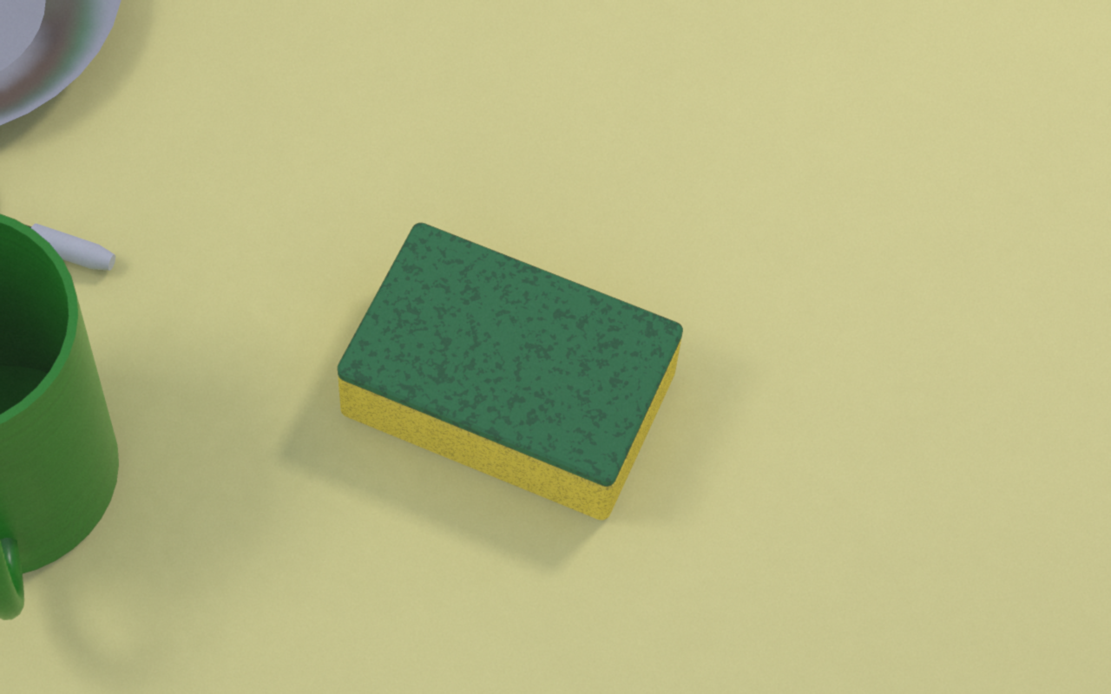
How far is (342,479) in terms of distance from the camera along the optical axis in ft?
2.80

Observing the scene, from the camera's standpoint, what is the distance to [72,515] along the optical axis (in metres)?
0.81

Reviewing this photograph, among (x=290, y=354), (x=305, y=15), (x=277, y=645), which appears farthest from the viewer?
(x=305, y=15)

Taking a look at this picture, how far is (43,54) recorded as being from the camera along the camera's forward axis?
36.26 inches

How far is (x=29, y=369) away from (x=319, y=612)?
0.14m

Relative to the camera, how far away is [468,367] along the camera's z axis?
837 mm

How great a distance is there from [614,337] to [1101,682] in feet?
0.69

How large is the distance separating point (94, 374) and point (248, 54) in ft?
0.65

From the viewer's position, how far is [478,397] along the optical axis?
83.1 cm

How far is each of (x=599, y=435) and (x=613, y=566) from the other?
0.05 metres

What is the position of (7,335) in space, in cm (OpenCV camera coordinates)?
(-19.4, -0.4, 84.1)

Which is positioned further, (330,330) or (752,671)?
(330,330)

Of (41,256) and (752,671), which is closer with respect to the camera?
(41,256)

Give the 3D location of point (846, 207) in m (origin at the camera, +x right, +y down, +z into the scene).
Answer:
(0.113, -0.054, 0.917)

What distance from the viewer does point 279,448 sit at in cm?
85.8

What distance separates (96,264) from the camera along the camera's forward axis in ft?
2.89

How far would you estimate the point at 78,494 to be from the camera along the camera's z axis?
80.9 centimetres

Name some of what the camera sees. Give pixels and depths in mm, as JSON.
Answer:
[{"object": "sponge", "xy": [509, 369], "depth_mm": 837}]
